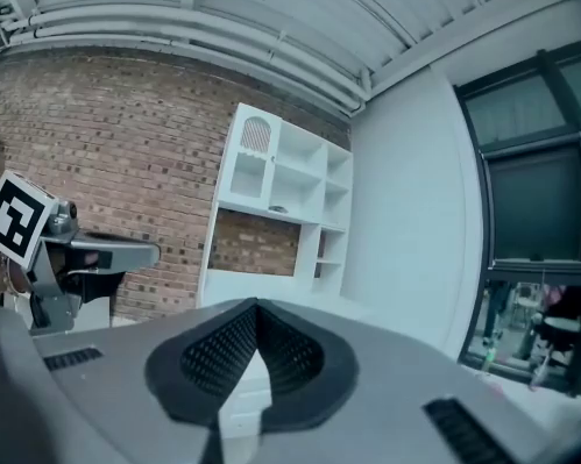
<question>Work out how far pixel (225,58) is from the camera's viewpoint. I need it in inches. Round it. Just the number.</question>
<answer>38</answer>
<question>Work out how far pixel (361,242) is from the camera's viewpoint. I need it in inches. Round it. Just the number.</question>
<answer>60</answer>
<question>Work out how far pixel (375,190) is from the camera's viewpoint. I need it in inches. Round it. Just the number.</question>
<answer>58</answer>
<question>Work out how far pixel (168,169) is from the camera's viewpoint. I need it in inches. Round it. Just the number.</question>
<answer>37</answer>
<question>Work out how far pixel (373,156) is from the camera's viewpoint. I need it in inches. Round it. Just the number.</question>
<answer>59</answer>
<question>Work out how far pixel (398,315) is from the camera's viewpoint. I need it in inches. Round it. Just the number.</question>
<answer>45</answer>
